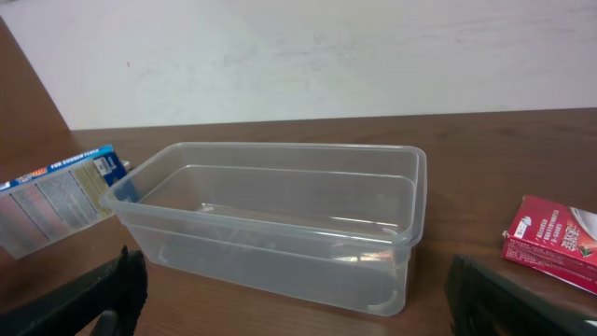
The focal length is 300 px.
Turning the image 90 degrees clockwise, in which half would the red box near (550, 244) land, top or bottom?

Bottom

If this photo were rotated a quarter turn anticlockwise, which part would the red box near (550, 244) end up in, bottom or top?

Top

